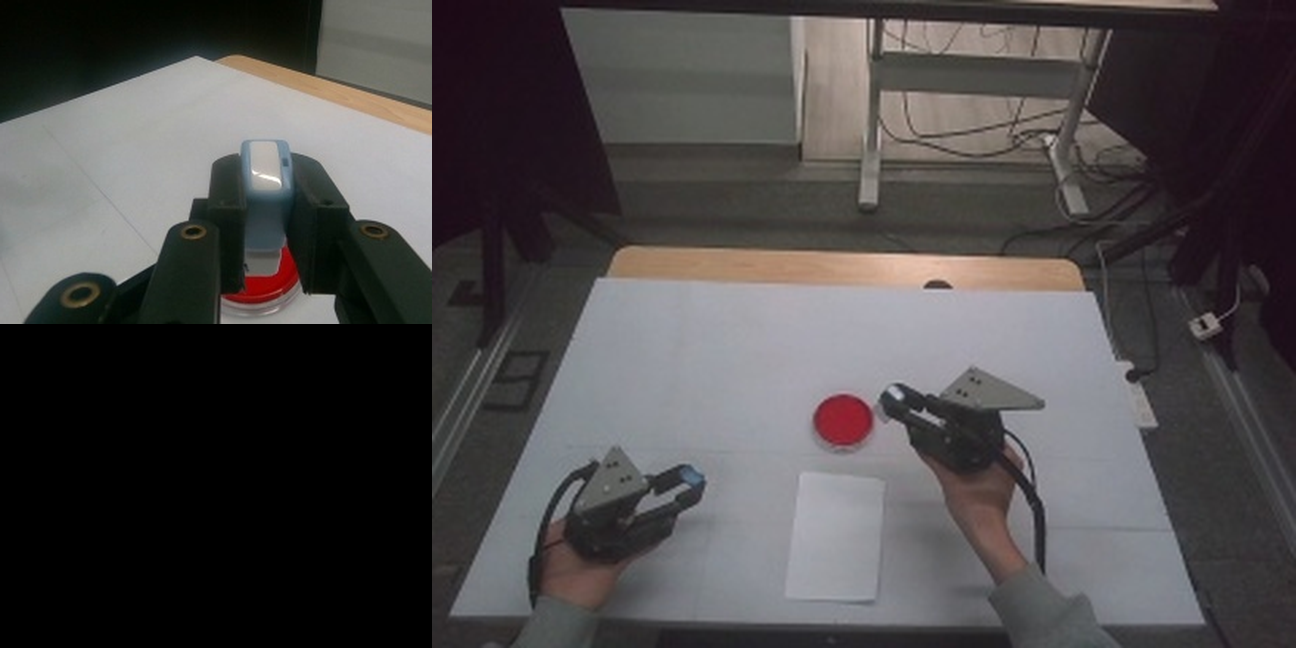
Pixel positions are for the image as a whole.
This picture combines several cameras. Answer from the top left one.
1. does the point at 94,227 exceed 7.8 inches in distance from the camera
yes
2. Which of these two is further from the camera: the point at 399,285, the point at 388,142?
the point at 388,142
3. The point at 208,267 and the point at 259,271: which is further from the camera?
the point at 259,271
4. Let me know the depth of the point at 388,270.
2.2 inches
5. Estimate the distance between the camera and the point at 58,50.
20.7 inches
